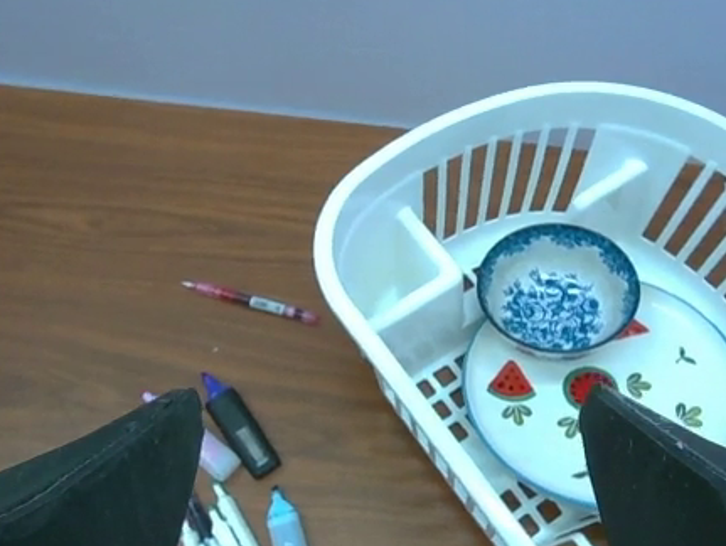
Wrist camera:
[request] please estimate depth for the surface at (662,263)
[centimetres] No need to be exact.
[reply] Roughly 56 cm.
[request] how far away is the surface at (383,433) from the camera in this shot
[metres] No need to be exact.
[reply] That's 0.52 m.
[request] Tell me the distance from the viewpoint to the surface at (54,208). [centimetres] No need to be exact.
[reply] I'd say 65 cm.
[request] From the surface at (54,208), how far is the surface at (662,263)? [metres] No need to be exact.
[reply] That's roughly 0.56 m.
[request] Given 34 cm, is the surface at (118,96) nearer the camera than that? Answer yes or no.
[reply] No
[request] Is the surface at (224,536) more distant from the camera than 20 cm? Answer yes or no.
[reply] Yes
